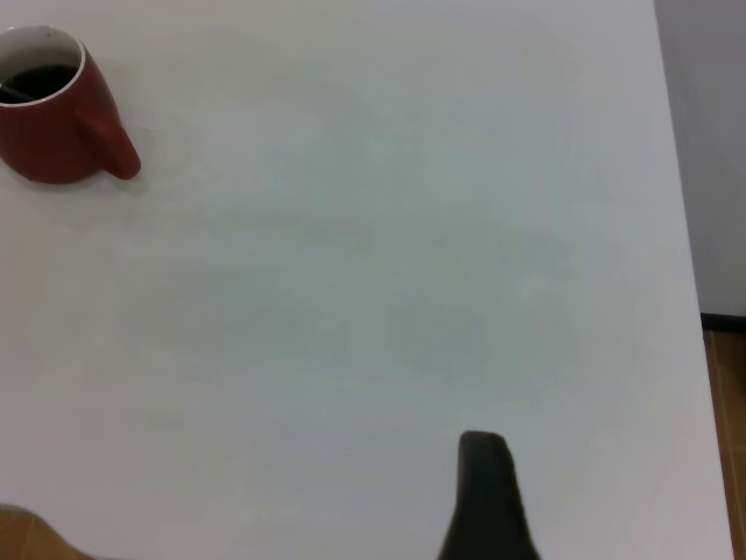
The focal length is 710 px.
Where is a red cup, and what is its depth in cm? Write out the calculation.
Pixel: (63, 137)
Edges: (70, 35), (70, 181)
Apparent size = 181 − 35 = 146 px
Physical size ≈ 10.9 cm
Distance from the camera = focal length × physical size ÷ apparent size = 710 × 10.9 ÷ 146 = 53.0 cm
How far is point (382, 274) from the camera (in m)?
0.545
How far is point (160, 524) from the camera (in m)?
0.454
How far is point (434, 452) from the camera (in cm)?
48.6
